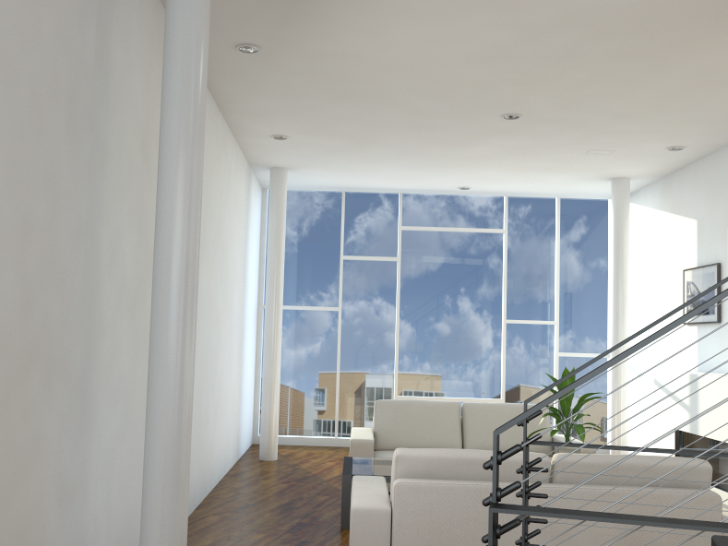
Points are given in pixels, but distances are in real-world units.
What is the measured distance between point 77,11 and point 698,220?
501 centimetres

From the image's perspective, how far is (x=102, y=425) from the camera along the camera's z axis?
2.79 metres

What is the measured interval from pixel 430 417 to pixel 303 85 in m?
2.62

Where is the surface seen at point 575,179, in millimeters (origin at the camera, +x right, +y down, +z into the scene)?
(1781, -790, 6967)

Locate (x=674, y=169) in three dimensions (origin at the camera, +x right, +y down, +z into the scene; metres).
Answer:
(2.42, -0.81, 6.48)

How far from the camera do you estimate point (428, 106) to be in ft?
16.1

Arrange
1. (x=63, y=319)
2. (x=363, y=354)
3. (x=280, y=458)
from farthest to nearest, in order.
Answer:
(x=363, y=354) → (x=280, y=458) → (x=63, y=319)

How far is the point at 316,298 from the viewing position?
775 cm

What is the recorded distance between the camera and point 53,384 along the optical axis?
2.29 m

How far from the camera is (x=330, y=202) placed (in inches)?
308

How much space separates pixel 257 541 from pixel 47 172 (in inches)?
94.1

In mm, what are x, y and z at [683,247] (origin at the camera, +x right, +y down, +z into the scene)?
(2457, -195, 6385)

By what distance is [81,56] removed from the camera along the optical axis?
2461mm

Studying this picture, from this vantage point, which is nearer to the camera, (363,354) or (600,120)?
(600,120)

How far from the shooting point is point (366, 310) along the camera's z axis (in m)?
7.76

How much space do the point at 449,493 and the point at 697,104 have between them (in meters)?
2.88

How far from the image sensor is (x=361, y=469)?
4488 millimetres

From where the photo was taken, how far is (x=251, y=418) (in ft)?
24.4

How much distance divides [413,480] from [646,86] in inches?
101

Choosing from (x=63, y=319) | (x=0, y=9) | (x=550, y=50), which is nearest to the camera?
(x=0, y=9)

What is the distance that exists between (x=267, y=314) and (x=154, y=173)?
334 centimetres

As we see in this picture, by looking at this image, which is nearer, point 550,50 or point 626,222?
point 550,50

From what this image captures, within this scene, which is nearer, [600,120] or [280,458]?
[600,120]
